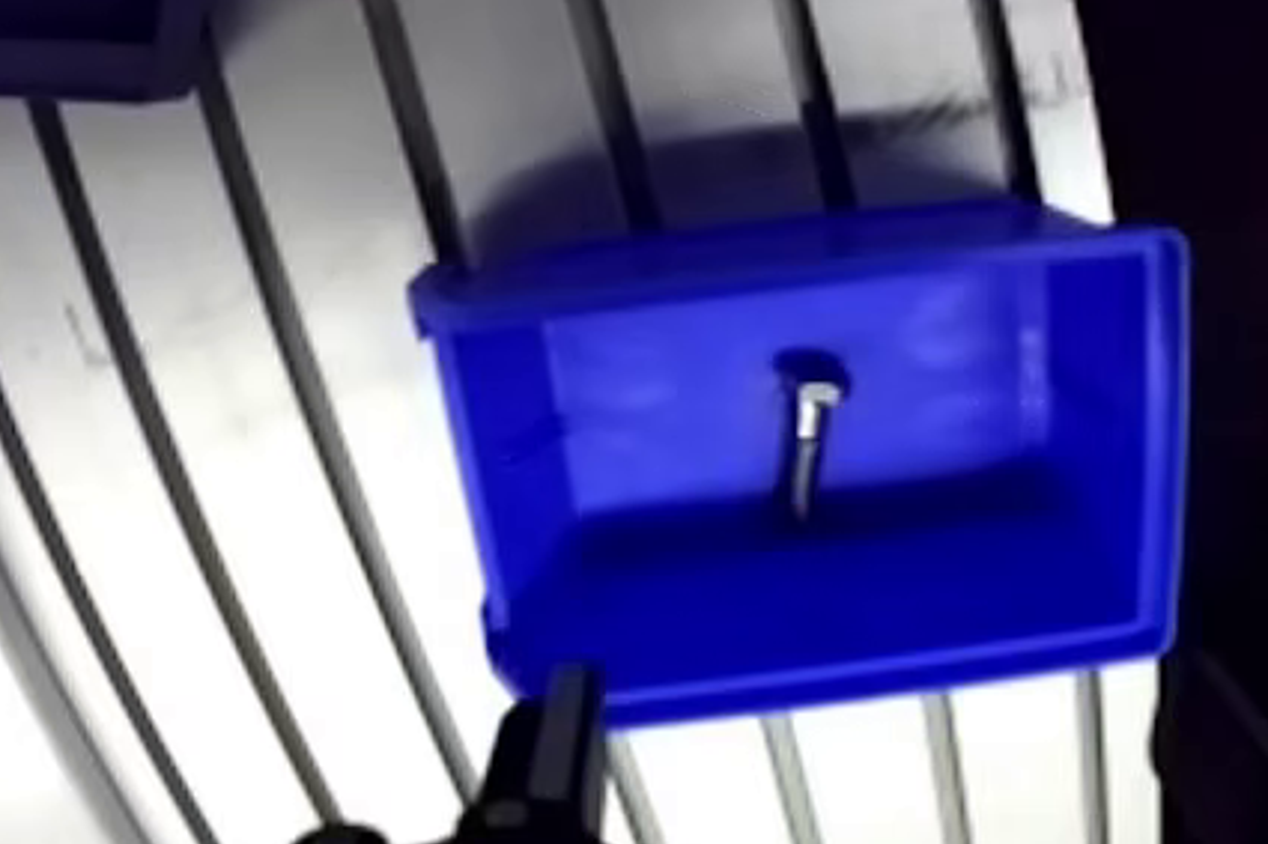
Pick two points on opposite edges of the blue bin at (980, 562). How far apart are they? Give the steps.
True span ≈ 17.0 cm
Edge pixels: (469, 501), (1183, 417)
Span in pixels = √((1183 − 469)² + (501 − 417)²) = 719 px
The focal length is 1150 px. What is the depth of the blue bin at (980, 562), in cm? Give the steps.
Distance from the camera = focal length × true span ÷ span in pixels = 1150 × 17.0 ÷ 719 = 27.2 cm
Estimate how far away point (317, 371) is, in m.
0.303
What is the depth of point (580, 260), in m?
0.265
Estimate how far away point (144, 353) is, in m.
0.292
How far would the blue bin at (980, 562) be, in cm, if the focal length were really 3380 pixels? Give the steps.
Distance from the camera = focal length × true span ÷ span in pixels = 3380 × 17.0 ÷ 719 = 79.9 cm
